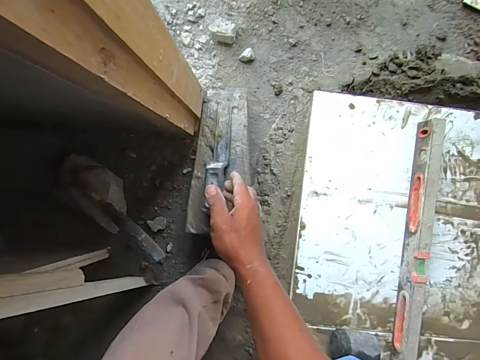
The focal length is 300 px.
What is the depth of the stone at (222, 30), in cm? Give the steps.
Edges: (208, 28), (237, 28)
Physical size ≈ 6.1 cm
Size in the image = 237 - 208 = 29 px
Depth = focal length × physical size / size in the image = 300 × 6.1 / 29 = 63.1 cm
